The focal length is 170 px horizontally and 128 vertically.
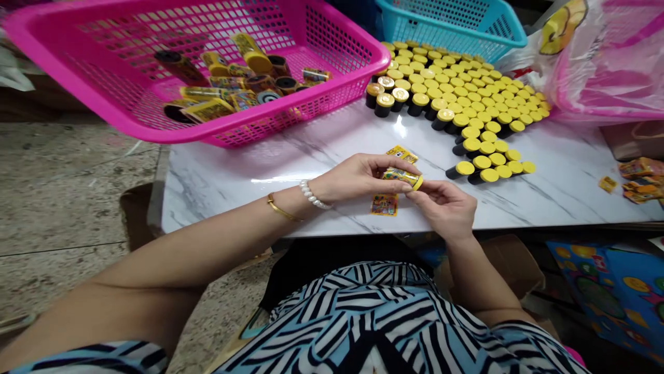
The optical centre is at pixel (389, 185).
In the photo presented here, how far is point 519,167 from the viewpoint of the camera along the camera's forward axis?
31.5 centimetres

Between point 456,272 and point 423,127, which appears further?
point 423,127

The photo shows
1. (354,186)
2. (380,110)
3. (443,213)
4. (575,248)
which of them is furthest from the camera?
(575,248)

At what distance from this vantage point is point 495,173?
0.969ft

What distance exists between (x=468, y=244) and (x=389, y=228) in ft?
0.397

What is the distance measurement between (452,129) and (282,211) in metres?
0.353

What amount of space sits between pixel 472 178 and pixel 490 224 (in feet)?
0.390

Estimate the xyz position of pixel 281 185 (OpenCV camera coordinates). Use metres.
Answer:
(-0.167, 0.001, 0.259)

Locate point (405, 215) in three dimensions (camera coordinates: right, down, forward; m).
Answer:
(0.026, 0.067, 0.283)

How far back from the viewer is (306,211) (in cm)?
20.2

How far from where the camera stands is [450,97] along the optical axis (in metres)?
0.330

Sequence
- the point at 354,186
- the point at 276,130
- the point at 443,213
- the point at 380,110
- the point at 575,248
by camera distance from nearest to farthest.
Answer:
1. the point at 354,186
2. the point at 443,213
3. the point at 276,130
4. the point at 380,110
5. the point at 575,248

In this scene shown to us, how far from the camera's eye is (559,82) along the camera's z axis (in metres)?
0.353

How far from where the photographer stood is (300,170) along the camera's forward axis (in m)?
0.270

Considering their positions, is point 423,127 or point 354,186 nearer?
point 354,186

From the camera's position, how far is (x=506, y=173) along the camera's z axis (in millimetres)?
301

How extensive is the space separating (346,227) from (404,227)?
0.094 meters

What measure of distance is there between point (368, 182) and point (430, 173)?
6.40 inches

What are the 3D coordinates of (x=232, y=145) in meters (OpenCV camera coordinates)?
(-0.228, -0.077, 0.244)

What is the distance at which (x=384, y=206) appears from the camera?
0.918 ft

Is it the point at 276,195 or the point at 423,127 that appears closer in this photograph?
the point at 276,195

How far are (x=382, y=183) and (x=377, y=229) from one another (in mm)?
116

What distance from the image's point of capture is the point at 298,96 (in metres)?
0.204
